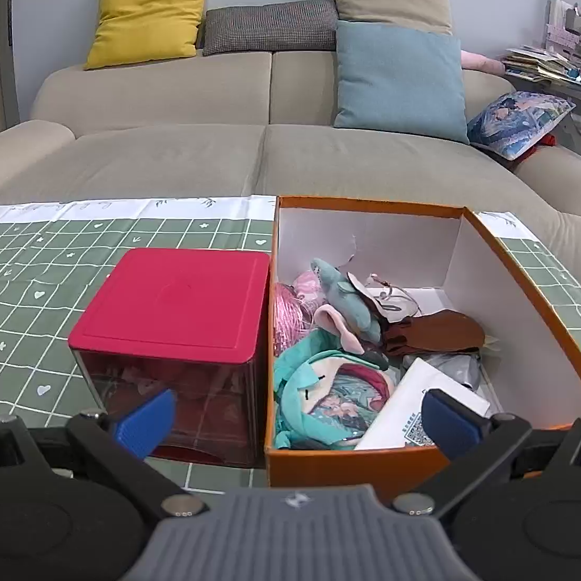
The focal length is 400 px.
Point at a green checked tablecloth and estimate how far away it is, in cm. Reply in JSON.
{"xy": [6, 302], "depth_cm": 40.0}
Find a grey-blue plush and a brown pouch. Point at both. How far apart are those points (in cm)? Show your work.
Grey-blue plush: pixel (345, 296), depth ≈ 33.7 cm
Brown pouch: pixel (442, 330), depth ≈ 34.8 cm
Gap across the image ≈ 9.8 cm
Depth gap = 34.8 - 33.7 = 1.1 cm
Straight-line distance = √(gap across the image² + depth gap²) = √(9.8² + 1.1²) = 9.9 cm
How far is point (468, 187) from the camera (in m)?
0.770
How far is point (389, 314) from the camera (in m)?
0.411
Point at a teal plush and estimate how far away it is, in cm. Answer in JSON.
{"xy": [332, 391], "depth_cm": 30.3}
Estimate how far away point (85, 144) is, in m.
1.006
